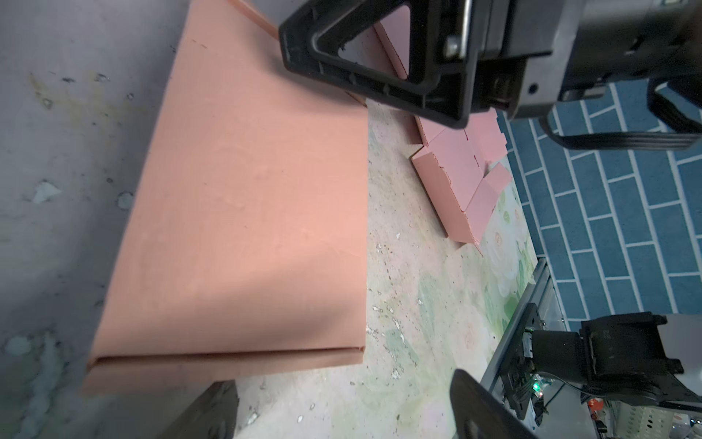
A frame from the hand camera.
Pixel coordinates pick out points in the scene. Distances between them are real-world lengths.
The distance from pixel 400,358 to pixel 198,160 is 19.5 cm.
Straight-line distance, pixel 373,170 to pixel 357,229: 10.7 cm.
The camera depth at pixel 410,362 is 21.3 cm.
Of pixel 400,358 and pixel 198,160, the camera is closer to pixel 198,160.
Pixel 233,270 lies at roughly 9.3 cm from the camera.
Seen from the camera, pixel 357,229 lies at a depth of 13.8 cm.
